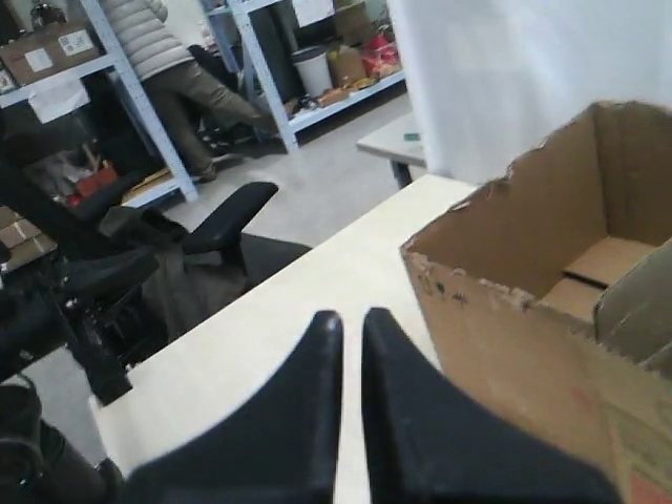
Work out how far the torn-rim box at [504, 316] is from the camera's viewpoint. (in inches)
14.3 inches
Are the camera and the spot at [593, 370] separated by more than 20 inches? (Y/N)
N
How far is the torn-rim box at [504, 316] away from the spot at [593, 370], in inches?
2.6 inches
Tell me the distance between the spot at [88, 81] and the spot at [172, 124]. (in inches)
19.4 inches
